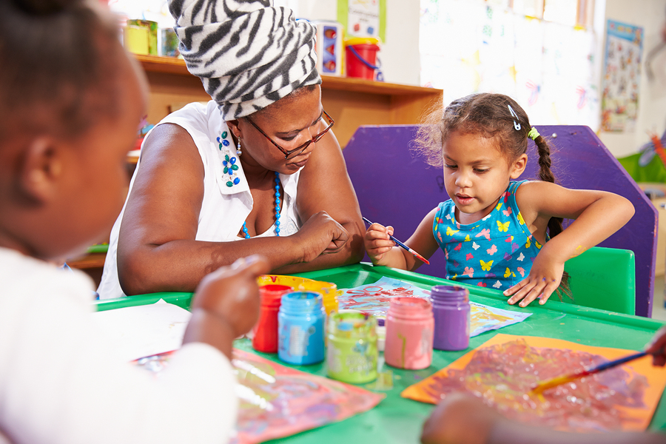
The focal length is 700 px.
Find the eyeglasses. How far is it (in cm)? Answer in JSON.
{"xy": [300, 147], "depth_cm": 120.6}
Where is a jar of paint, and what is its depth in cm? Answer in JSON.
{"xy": [409, 333], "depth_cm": 77.7}
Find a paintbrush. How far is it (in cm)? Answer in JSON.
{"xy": [584, 372], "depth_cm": 71.5}
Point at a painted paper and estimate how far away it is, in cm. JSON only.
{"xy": [401, 288], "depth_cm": 108.7}
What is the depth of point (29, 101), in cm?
54.7
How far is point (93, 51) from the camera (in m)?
0.571
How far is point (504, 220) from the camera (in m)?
1.341
